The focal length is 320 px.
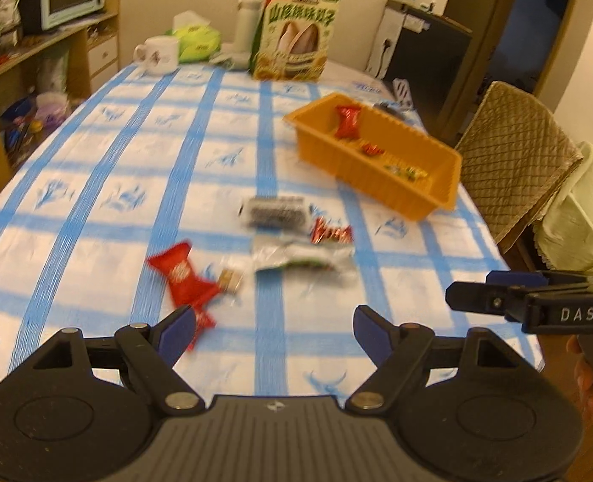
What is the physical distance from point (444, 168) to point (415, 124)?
26.0 centimetres

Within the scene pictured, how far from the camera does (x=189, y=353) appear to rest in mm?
256

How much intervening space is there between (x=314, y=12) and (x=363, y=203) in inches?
19.64

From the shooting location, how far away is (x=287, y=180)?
44.7 cm

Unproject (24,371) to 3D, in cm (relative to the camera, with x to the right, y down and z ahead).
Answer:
(-6.8, 3.4, 5.3)

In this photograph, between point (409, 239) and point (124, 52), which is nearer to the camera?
point (409, 239)

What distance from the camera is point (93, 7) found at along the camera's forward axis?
88.9 centimetres

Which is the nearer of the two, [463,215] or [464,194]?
[463,215]

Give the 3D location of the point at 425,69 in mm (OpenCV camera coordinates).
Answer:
(514, -658, 1033)

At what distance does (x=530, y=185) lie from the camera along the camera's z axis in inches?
29.53

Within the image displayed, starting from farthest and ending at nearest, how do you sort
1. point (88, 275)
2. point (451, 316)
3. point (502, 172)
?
point (502, 172) → point (451, 316) → point (88, 275)

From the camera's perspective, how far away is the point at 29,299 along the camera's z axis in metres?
0.233

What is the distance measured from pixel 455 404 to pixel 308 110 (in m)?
0.492

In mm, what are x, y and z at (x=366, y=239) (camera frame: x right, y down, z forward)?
(91, -2, 405)

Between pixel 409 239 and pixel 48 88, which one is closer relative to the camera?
pixel 409 239

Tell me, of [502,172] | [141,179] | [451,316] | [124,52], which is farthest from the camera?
[124,52]

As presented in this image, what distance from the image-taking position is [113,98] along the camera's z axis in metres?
0.521

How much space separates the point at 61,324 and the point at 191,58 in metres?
0.730

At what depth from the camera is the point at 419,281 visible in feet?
1.242

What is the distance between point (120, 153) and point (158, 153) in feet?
0.201

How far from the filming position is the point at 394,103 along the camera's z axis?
0.727 meters

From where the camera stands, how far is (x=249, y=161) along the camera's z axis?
45.9cm

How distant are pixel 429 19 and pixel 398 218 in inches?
37.74
